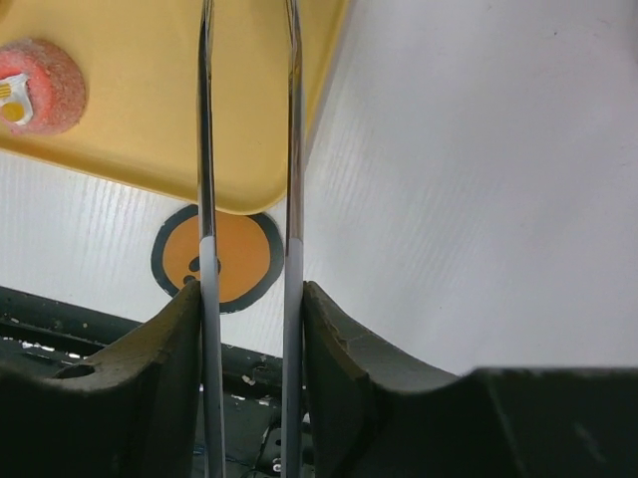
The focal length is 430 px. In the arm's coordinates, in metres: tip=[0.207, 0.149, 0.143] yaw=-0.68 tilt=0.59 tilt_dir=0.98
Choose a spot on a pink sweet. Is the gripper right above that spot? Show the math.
Pink sweet: pixel (34, 57)
Spot straight below the gripper: (267, 208)
Gap right in the picture ≈ -0.128 m
Gap up in the picture ≈ 0.087 m
Picture right, in the arm's axes = (cos(yaw), sin(yaw)) = (cos(-0.68), sin(-0.68)) = (0.778, -0.629)
Picture up, in the arm's axes = (-sin(yaw), cos(yaw)) = (0.629, 0.778)
Move = gap right × picture right + gap up × picture up = -0.128 × (0.778, -0.629) + 0.087 × (0.629, 0.778) = (-0.045, 0.148) m
Target = tip + move = (0.207, 0.149) + (-0.045, 0.148) = (0.162, 0.297) m
Length of the move = √((-0.045)² + 0.148²) = 0.155 m
Lined up (within 0.02 m)? 0.155 ≥ 0.02, so no
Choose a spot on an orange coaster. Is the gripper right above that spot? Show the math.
Orange coaster: pixel (248, 233)
Spot straight below the gripper: (267, 208)
Gap right in the picture ≈ -0.013 m
Gap up in the picture ≈ -0.021 m
Picture right, in the arm's axes = (cos(yaw), sin(yaw)) = (cos(-0.68), sin(-0.68)) = (0.778, -0.629)
Picture up, in the arm's axes = (-sin(yaw), cos(yaw)) = (0.629, 0.778)
Move = gap right × picture right + gap up × picture up = -0.013 × (0.778, -0.629) + (-0.021) × (0.629, 0.778) = (-0.023, -0.008) m
Target = tip + move = (0.207, 0.149) + (-0.023, -0.008) = (0.184, 0.141) m
Length of the move = √((-0.023)² + (-0.008)²) = 0.024 m
Lined up (within 0.02 m)? 0.024 ≥ 0.02, so no
